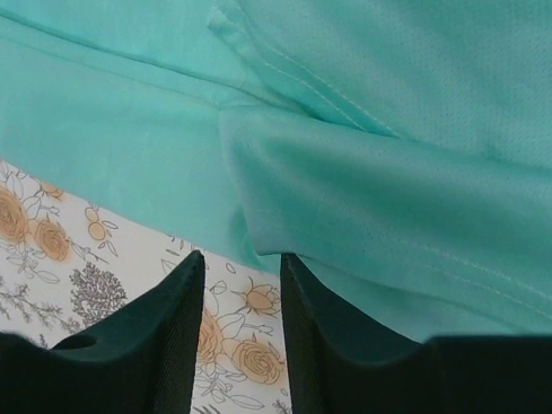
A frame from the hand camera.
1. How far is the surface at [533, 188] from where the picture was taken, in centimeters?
It's 12.8 cm away.
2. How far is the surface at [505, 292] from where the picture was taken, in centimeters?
It's 14.4 cm away.
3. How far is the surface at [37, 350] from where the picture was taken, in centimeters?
It's 3.5 cm away.
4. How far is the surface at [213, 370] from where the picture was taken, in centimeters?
It's 24.5 cm away.
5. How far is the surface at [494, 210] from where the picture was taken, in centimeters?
It's 13.4 cm away.
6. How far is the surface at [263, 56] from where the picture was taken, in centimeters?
It's 16.2 cm away.
